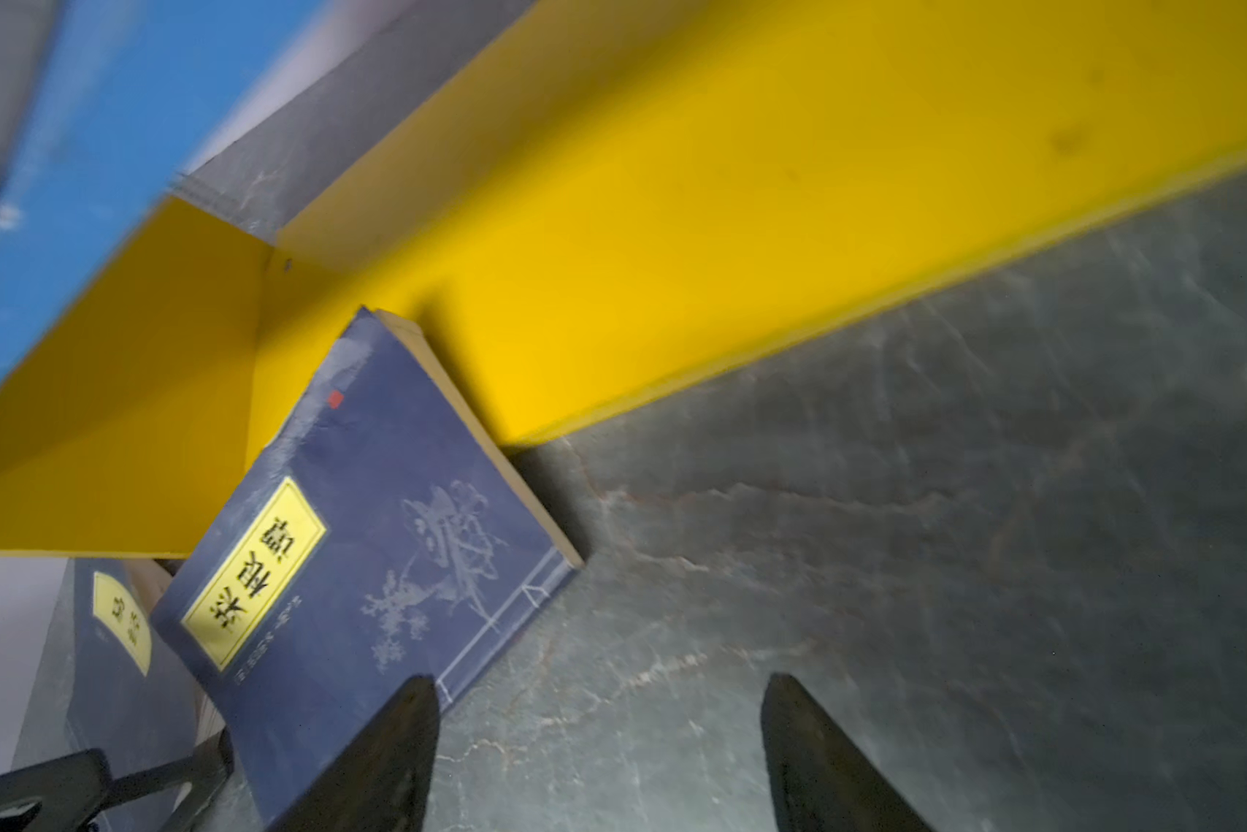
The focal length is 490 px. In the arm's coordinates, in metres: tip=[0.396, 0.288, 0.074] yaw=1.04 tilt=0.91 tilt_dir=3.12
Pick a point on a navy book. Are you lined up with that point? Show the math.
Navy book: at (383, 552)
Spot straight below the gripper: (703, 660)
Error right in the picture ≈ -0.123 m
Error up in the picture ≈ 0.031 m
Picture right, in the arm's axes = (cos(yaw), sin(yaw)) = (cos(1.04), sin(1.04)) = (0.506, 0.862)
Picture up, in the arm's axes = (-sin(yaw), cos(yaw)) = (-0.862, 0.506)
Move = error right × picture right + error up × picture up = -0.123 × (0.506, 0.862) + 0.031 × (-0.862, 0.506) = (-0.089, -0.090) m
Goal = tip + move = (0.396, 0.288) + (-0.089, -0.090) = (0.307, 0.198) m
Distance to move = √((-0.089)² + (-0.090)²) = 0.127 m
Lined up (within 0.02 m)? 0.127 ≥ 0.02, so no
